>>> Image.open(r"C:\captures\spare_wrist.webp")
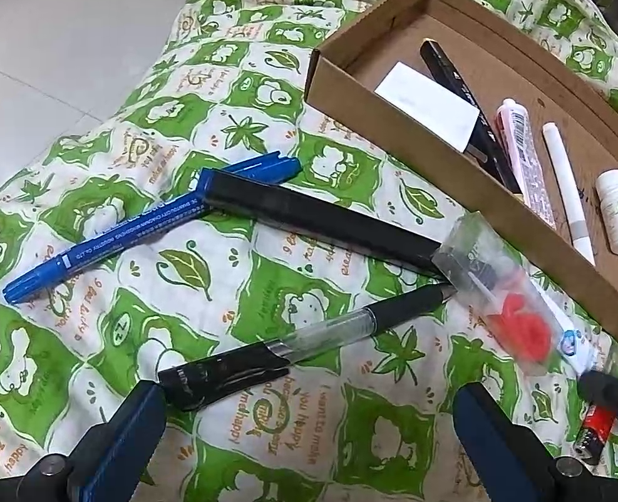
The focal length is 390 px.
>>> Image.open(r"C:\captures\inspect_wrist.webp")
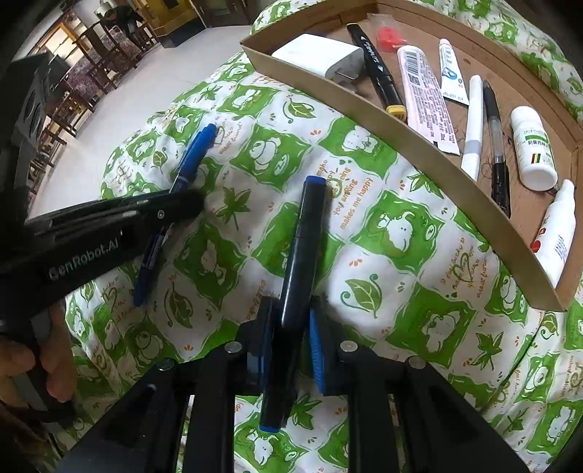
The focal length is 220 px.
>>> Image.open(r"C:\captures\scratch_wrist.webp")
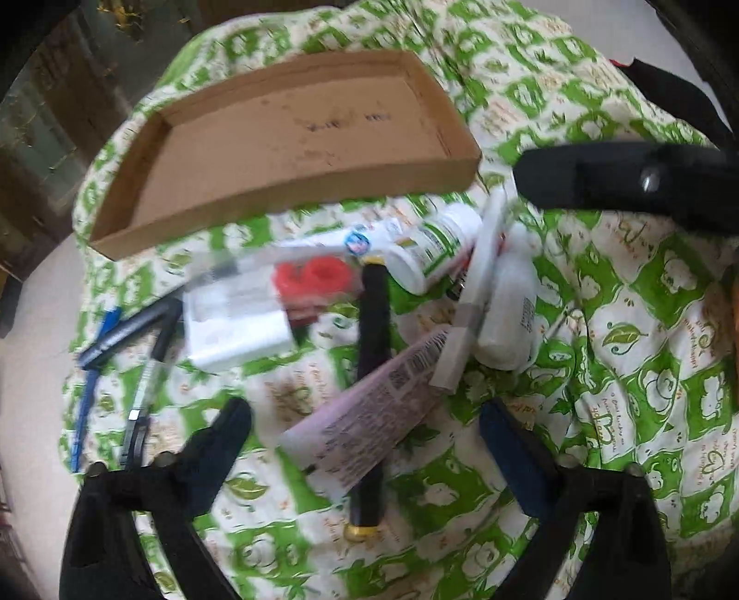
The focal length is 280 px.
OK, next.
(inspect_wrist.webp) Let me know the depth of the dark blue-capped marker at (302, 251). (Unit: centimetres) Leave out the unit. 10.8
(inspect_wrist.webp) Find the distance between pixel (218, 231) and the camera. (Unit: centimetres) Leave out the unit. 12.5
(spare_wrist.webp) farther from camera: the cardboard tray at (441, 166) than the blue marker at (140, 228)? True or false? true
